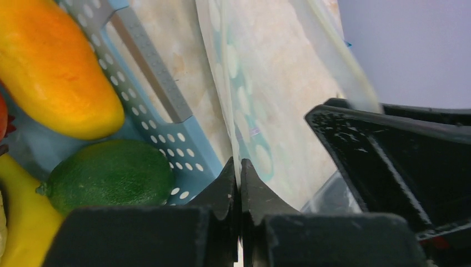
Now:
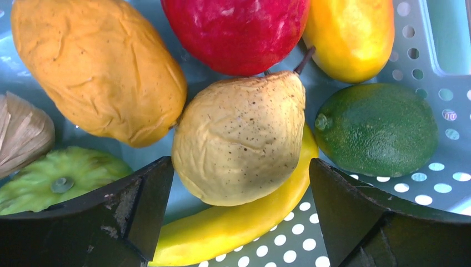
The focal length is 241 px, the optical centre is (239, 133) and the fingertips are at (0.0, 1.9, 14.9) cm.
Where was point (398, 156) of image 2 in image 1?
[116, 206]
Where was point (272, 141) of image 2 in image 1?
out of view
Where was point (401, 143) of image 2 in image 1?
[116, 194]
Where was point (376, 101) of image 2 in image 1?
[89, 161]
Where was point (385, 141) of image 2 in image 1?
[99, 196]
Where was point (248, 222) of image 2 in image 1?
out of view
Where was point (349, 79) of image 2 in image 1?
[85, 138]
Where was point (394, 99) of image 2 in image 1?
[106, 157]
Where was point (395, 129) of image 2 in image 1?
[105, 183]
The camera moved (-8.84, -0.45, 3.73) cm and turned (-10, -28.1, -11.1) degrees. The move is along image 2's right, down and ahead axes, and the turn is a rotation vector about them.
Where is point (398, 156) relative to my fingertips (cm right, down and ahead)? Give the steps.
In image 1: (116, 206)
Lens distortion: small
Corrected for the turn = (116, 206) rotated by (10, 28.1, 11.1) degrees = (239, 145)
Parallax in x = 239 − 398 = -159 px
Pixels from centre = 239 − 239 = 0 px
Depth = (focal length × move right − pixels from centre × move ahead) / parallax = (241 × (-8.84) − 0 × 3.73) / (-159) = (-2130.44 − 0) / (-159) = -2130.44 / (-159) = 13.4 cm
Right of the camera ≈ 9.0 cm
Down from the camera ≈ 1.3 cm
From the fingertips = (right, down, depth) − fingertips = (9.0, 1.3, 13.4) − (0.0, 1.9, 14.9) = (9.0, -0.6, -1.5) cm
Between the fingers? no
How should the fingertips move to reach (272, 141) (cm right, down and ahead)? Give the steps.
In image 1: out of view, so can't triangulate
Depth ≈ 11.6 cm
Right of the camera = (x − centre x) × depth / focal length = (272 − 239) × 11.6 / 241 = 1.6 cm
Down from the camera = (y − centre y) × depth / focal length = (141 − 133) × 11.6 / 241 = 0.4 cm
From the fingertips = (right, down, depth) − fingertips = (1.6, 0.4, 11.6) − (0.0, 1.9, 14.9) = (1.6, -1.5, -3.3) cm
Between the fingers? no
